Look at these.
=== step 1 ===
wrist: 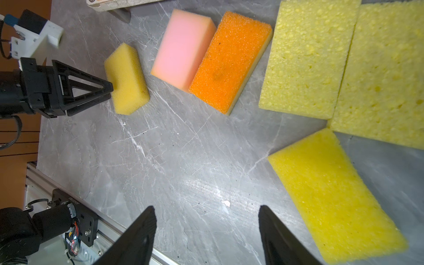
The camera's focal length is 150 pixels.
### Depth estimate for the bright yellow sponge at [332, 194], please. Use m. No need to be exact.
About 0.15 m.

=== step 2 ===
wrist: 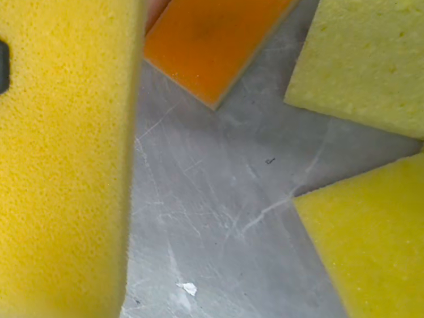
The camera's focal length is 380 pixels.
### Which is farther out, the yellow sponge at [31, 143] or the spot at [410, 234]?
The spot at [410, 234].

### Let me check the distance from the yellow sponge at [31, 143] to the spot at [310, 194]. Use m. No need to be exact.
About 0.20 m.

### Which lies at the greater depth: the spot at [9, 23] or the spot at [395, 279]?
The spot at [395, 279].

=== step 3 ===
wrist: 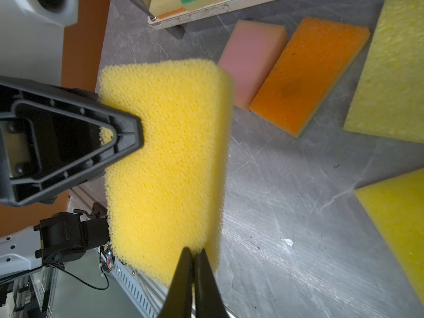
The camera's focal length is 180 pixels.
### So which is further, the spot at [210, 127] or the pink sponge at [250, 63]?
The pink sponge at [250, 63].

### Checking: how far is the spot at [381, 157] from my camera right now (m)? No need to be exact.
About 0.19 m.

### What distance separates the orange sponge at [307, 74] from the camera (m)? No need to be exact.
About 0.21 m.

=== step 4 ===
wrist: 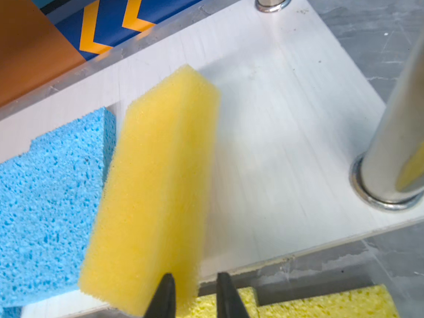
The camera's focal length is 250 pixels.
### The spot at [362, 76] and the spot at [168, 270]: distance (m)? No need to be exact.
About 0.15 m.

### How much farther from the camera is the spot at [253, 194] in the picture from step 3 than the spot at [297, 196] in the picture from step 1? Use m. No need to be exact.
0.09 m.

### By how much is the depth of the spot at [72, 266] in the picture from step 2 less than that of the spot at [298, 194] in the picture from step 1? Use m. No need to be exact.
0.05 m.

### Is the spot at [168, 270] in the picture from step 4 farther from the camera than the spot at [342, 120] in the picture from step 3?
Nope.

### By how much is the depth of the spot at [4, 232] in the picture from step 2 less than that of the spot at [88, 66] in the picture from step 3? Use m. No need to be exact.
0.44 m.

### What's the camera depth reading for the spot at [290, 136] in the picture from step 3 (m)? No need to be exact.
About 0.24 m.

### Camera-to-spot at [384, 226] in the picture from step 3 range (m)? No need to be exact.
About 0.18 m.

